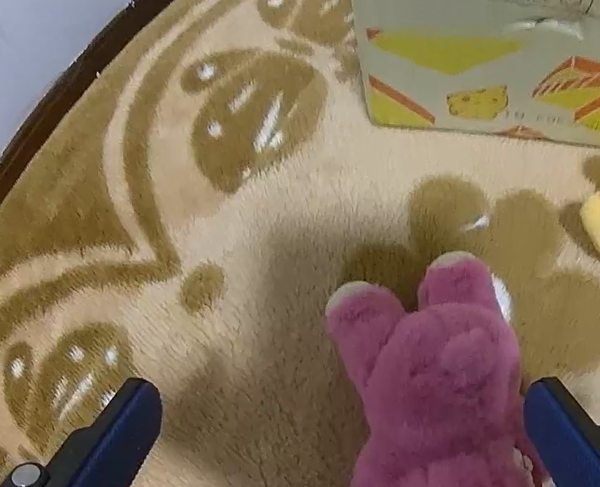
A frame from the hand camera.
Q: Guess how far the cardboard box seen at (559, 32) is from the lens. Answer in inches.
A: 4.6 inches
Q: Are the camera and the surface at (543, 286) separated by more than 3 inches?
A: Yes
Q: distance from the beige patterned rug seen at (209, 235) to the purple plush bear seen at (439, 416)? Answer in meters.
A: 0.138 meters
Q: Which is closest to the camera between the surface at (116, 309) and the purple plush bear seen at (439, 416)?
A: The purple plush bear seen at (439, 416)
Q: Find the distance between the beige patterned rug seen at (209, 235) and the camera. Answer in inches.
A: 8.2 inches
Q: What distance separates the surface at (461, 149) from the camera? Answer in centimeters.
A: 19.2 centimeters
